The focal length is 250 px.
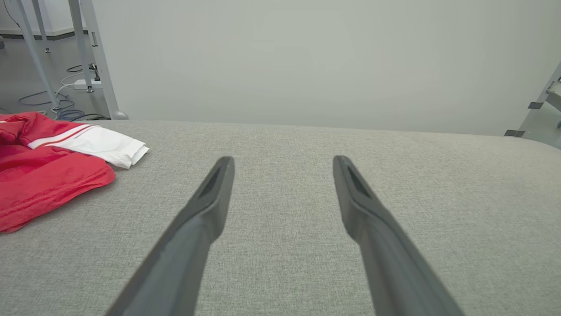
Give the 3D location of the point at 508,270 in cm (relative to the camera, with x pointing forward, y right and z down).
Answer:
(24.5, 22.3, 11.0)

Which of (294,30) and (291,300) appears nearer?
(291,300)

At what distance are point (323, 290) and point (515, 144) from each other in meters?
0.562

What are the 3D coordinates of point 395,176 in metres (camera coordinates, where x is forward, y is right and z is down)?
(0.351, 0.158, 0.025)

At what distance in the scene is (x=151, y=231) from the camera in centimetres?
24.4

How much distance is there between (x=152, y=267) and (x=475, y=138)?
25.08 inches

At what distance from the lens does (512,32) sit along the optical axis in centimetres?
59.1

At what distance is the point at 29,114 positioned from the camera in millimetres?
290

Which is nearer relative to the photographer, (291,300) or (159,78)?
(291,300)

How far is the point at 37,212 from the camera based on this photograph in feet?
0.759

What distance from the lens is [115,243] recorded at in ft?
0.750

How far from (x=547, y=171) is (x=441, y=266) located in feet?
1.188

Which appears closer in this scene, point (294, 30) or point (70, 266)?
point (70, 266)

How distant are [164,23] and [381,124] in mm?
629

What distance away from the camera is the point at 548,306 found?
0.220 meters

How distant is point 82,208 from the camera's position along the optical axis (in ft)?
0.841

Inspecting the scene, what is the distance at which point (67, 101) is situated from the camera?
1263 millimetres
